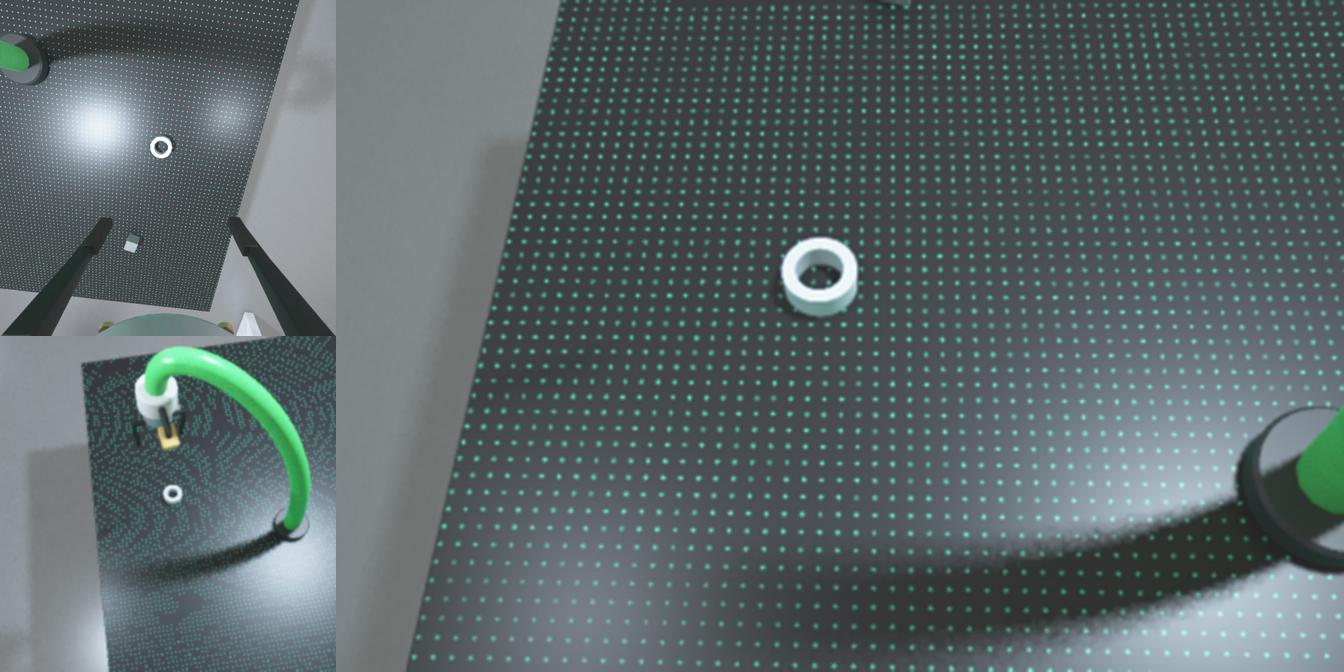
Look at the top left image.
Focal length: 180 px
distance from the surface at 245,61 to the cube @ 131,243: 0.491 m
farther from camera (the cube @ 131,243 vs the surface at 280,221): The surface at 280,221
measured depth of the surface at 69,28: 0.354 m
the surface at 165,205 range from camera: 0.472 m
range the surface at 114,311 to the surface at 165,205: 1.547 m
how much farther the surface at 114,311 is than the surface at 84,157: 1.057 m
